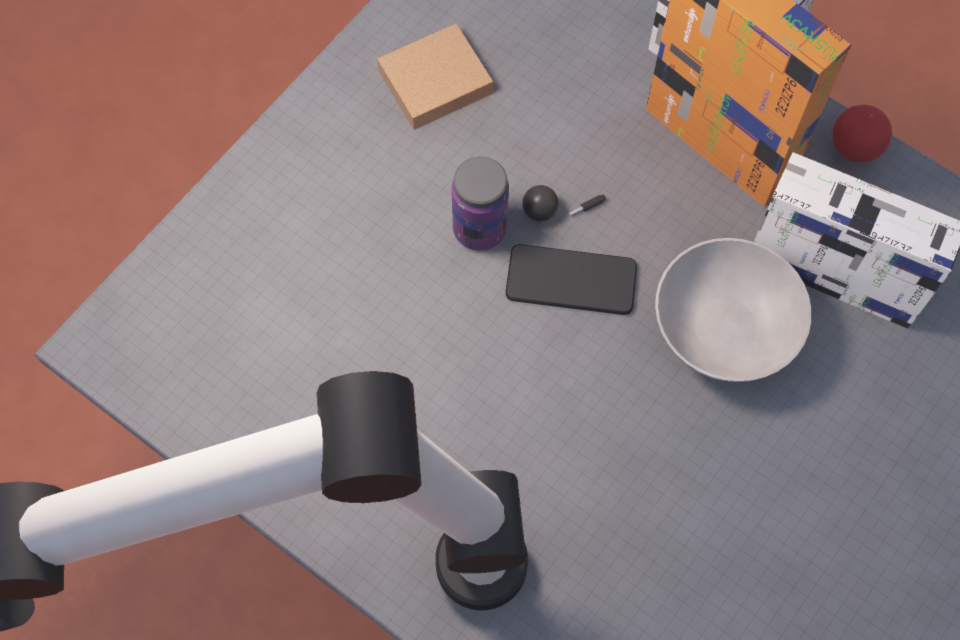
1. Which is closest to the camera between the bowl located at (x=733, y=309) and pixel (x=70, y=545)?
Pixel (x=70, y=545).
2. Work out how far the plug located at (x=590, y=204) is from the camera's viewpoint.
5.4 ft.
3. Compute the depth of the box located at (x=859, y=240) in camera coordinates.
4.9 ft.
